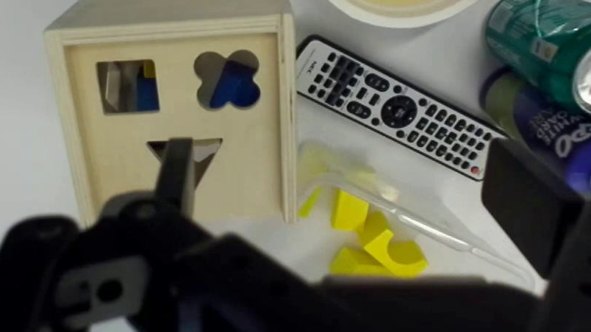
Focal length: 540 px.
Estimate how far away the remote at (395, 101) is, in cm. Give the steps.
Actual size ~ 5.1 cm
Edge pixels: (380, 133), (406, 81)
Size in the image = sqrt((406 - 380)**2 + (133 - 81)**2) = 58 px
Depth = focal length * actual size / size in the image = 540 * 5.1 / 58 = 47.5 cm
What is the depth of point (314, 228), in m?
0.526
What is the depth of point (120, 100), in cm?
35.7
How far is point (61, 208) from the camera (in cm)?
51.1
